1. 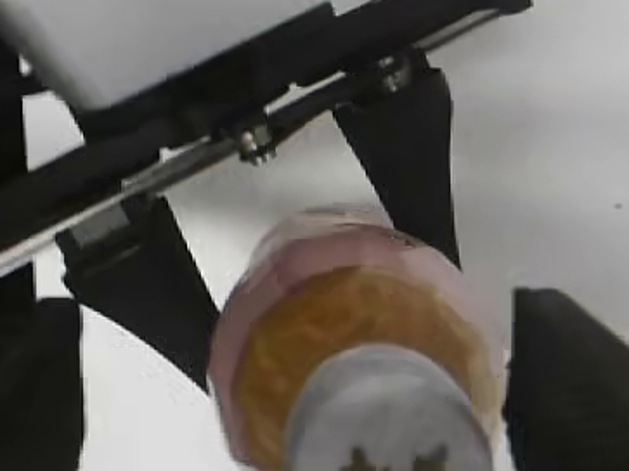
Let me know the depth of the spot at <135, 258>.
~19 cm
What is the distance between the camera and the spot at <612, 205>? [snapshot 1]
~33 cm
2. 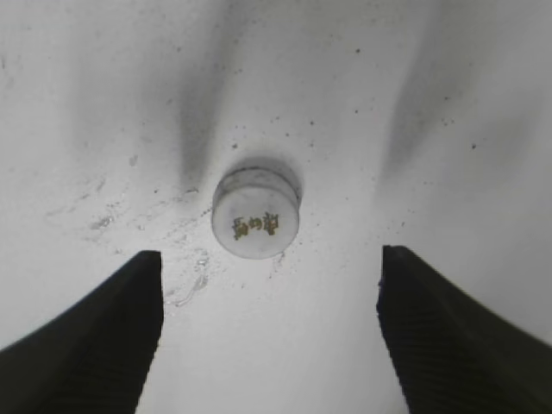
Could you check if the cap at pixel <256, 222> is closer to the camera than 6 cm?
no
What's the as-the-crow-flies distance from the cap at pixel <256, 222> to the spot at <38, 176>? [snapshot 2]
~7 cm
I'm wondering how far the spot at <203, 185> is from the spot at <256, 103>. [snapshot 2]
~3 cm
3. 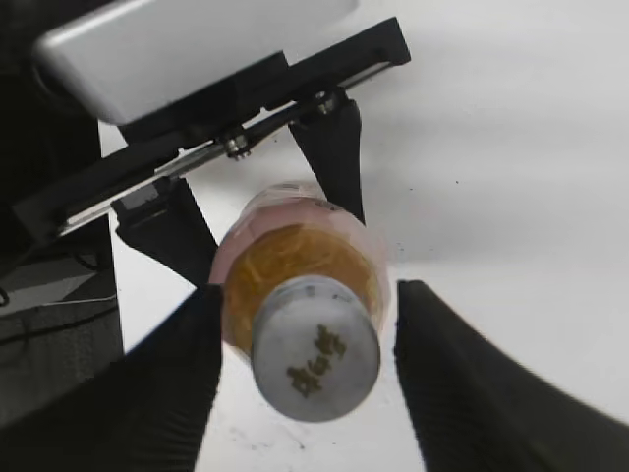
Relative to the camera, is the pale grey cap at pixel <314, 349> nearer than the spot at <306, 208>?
yes
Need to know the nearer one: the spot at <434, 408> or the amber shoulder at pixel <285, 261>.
the spot at <434, 408>
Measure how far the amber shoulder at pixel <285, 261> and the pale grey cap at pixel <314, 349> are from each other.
~4 cm
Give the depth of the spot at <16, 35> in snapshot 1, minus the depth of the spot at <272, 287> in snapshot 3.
-2 cm
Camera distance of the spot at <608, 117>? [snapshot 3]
~32 cm
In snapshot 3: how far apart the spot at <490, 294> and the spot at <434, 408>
~26 cm
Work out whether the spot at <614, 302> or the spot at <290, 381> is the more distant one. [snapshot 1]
the spot at <614, 302>
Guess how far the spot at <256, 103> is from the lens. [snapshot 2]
~13 cm
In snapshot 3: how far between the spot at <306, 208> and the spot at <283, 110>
~4 cm
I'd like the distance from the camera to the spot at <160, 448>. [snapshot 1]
~34 cm
